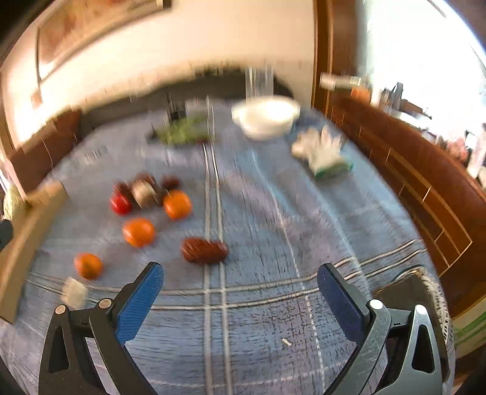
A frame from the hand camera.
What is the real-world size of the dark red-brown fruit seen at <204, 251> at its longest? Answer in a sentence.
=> Lengthwise, the dark red-brown fruit seen at <204, 251> comes in at around 0.046 m.
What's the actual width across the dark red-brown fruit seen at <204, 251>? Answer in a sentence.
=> Edge to edge, the dark red-brown fruit seen at <204, 251> spans 0.024 m.
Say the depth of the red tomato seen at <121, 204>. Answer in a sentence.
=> The range from the camera to the red tomato seen at <121, 204> is 0.216 m.
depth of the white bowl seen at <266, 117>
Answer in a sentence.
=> The white bowl seen at <266, 117> sits 0.411 m from the camera.
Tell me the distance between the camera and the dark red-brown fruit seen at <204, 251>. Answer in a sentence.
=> The dark red-brown fruit seen at <204, 251> sits 0.167 m from the camera.
